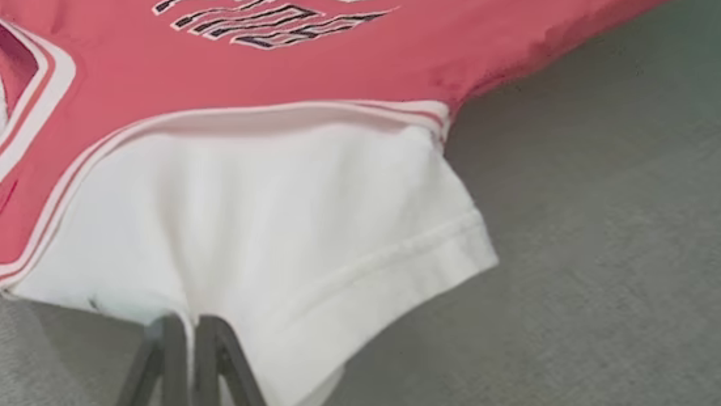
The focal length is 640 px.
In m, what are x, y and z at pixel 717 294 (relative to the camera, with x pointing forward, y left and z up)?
(0.260, -0.123, -0.033)

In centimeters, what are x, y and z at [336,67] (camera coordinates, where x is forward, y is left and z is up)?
(26.5, 1.0, 5.3)

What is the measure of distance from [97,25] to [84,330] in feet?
0.597

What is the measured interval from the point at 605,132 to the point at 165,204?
8.18 inches

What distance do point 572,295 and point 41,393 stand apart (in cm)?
18.7

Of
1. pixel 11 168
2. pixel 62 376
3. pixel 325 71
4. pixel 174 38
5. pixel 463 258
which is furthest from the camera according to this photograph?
pixel 174 38

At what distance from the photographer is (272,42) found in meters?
0.290

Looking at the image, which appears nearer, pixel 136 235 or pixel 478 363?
pixel 136 235

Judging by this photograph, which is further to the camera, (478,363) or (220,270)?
(478,363)

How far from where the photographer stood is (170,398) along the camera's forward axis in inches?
3.16

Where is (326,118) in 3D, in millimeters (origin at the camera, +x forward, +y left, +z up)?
(202, 11, 25)

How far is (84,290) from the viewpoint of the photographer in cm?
14.5

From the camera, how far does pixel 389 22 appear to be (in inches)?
11.85

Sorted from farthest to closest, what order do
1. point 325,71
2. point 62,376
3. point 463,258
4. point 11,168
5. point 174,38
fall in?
point 174,38 > point 325,71 > point 11,168 > point 62,376 > point 463,258

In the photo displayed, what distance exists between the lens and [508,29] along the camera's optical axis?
0.282 m

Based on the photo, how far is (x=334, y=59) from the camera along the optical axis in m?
0.273

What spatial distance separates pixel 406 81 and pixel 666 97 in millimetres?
135

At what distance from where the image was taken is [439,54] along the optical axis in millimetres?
269

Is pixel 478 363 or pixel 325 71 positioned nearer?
pixel 478 363

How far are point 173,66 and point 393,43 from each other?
9.2 cm

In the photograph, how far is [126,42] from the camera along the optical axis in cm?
30.0

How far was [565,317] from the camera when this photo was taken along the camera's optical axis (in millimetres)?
242
